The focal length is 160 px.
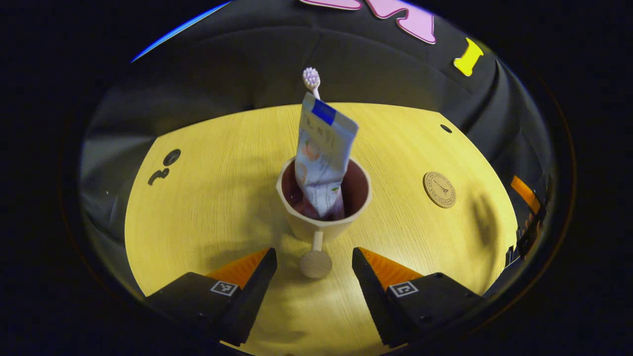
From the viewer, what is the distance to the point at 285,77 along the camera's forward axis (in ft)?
0.836

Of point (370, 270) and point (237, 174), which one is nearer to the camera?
point (370, 270)

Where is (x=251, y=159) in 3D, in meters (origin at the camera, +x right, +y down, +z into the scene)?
(-0.109, -0.044, 0.252)

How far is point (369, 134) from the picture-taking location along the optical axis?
319mm

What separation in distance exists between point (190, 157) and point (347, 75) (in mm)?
395

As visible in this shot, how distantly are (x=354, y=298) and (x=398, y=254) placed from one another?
9.2cm

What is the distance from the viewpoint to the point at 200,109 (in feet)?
0.818

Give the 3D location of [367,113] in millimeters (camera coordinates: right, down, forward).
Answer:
(139, -211, 372)

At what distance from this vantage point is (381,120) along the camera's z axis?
0.361 m

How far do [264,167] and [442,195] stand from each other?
1.113 feet

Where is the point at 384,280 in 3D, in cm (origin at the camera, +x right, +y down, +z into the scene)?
(4.7, 7.6, 8.1)

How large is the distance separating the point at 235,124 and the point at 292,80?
16.8 centimetres

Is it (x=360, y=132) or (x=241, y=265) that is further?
(x=360, y=132)

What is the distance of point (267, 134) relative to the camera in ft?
0.954

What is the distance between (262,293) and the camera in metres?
0.089

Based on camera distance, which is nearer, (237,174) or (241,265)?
(241,265)

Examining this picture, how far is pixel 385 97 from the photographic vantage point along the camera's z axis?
0.377 m

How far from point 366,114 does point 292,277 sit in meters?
0.429

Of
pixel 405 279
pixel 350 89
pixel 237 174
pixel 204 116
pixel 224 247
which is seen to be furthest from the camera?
pixel 350 89

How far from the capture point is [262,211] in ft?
0.668

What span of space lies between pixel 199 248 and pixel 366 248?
0.759ft

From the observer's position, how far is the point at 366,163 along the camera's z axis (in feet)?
0.881

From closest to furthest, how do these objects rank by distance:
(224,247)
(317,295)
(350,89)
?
(317,295) → (224,247) → (350,89)
